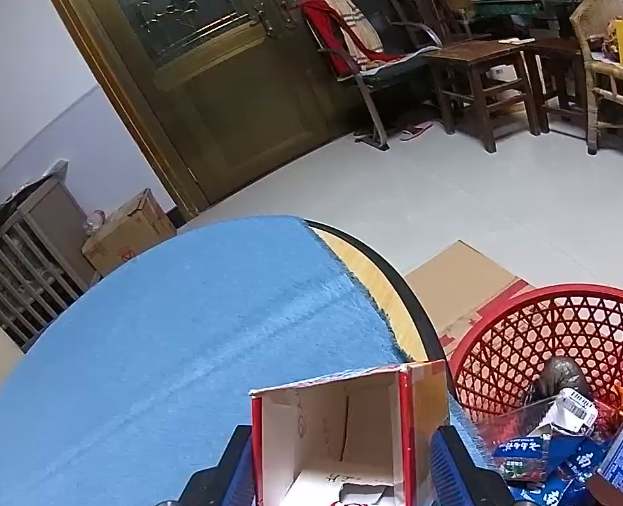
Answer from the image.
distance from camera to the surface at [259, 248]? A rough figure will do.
51cm
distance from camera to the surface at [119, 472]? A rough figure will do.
30cm
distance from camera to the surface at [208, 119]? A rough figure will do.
248cm
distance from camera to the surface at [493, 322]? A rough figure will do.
33cm
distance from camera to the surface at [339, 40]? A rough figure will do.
225cm
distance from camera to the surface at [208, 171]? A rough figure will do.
264cm
